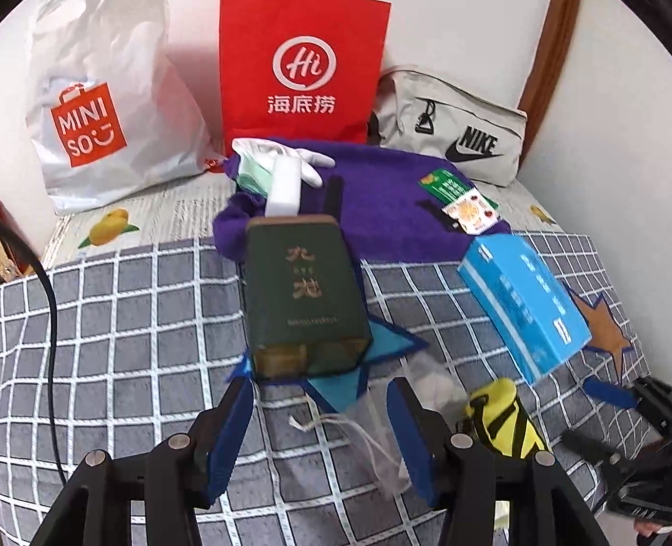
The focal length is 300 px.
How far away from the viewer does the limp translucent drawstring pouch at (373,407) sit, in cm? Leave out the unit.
20.8

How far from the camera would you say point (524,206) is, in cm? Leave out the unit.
51.2

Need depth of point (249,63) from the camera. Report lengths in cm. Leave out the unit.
31.7

